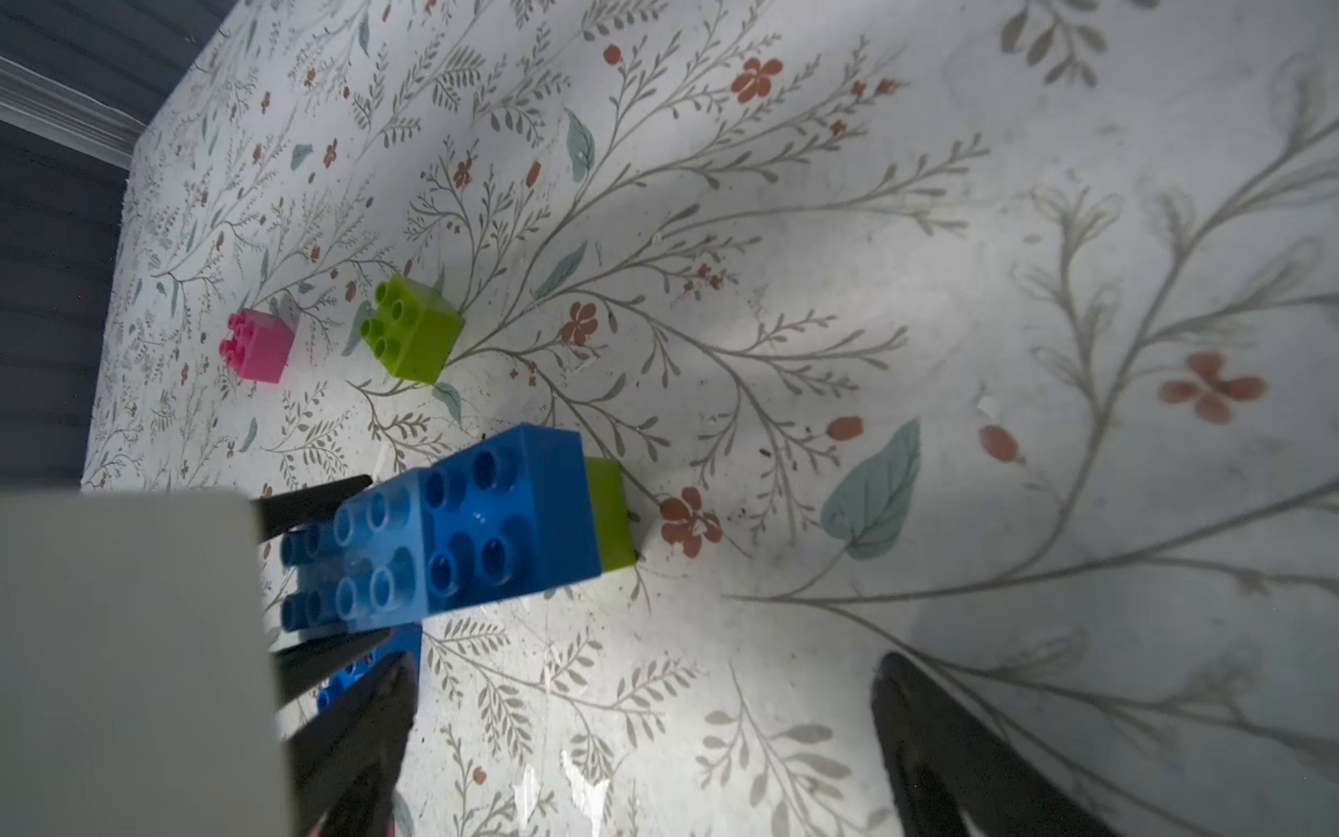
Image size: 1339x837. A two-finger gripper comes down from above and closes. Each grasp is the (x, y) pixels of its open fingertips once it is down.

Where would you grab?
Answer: [[407, 400], [449, 271]]

